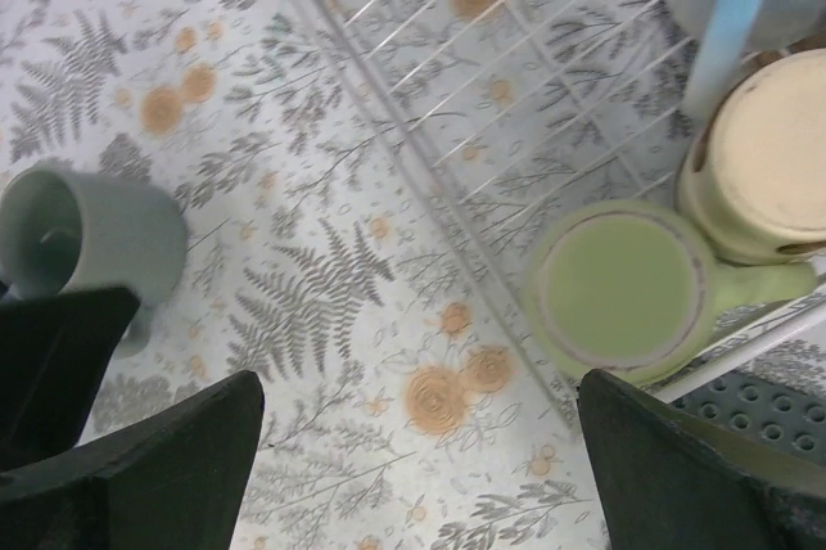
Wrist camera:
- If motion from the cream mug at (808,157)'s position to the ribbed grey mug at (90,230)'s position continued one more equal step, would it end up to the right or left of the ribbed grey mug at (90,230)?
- left
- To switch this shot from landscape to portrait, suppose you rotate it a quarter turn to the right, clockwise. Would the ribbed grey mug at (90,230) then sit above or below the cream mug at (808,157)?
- above
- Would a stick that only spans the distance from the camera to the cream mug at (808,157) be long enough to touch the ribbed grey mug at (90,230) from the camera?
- no
